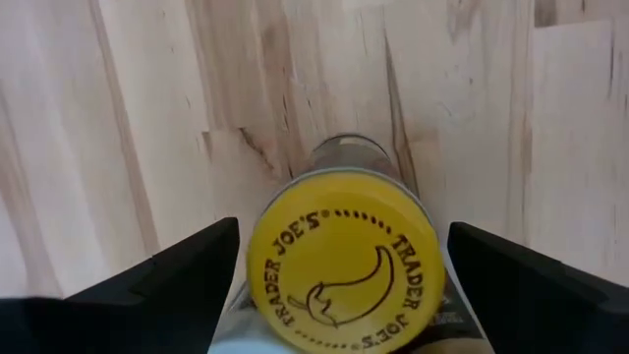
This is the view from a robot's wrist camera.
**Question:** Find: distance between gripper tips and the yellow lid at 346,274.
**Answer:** 3.5 centimeters in a straight line.

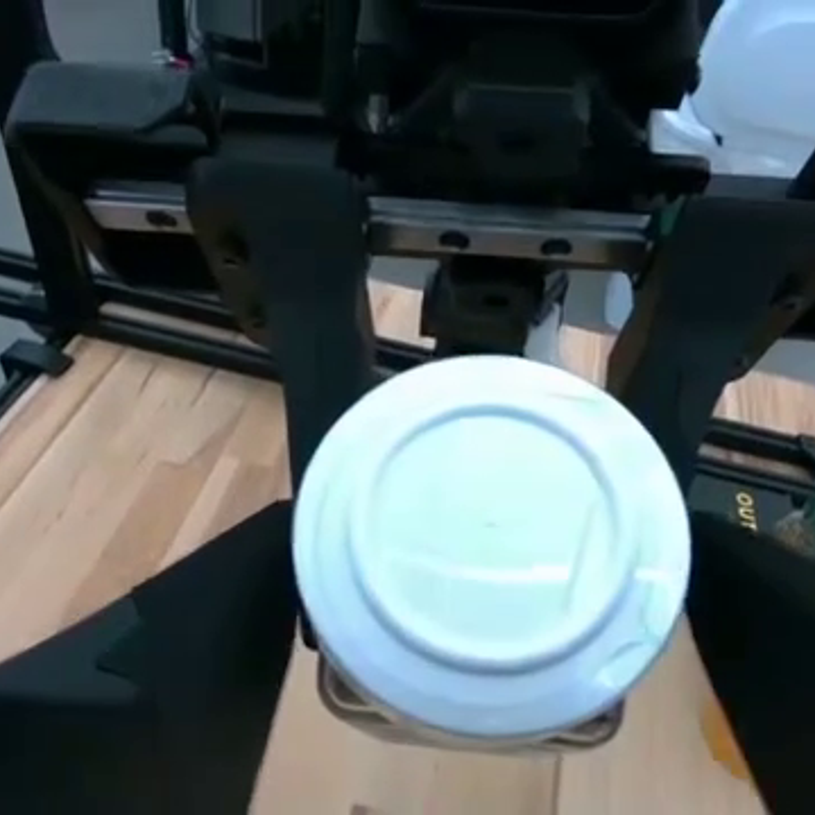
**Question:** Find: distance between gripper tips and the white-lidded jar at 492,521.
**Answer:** 2.9 centimeters in a straight line.

